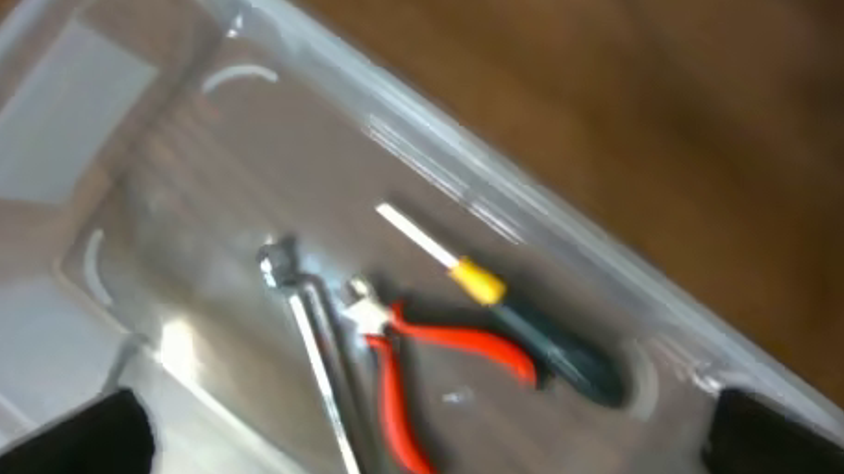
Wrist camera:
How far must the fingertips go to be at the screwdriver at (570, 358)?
approx 7.9in

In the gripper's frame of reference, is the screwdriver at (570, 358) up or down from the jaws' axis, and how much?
Go 4.1in down.

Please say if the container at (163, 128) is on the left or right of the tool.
I'd say left.

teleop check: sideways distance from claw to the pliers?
Around 0.9in left.

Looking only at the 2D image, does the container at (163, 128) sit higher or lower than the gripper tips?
In the 2D image, the container at (163, 128) appears higher than the gripper tips.

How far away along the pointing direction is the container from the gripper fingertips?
8.8in.

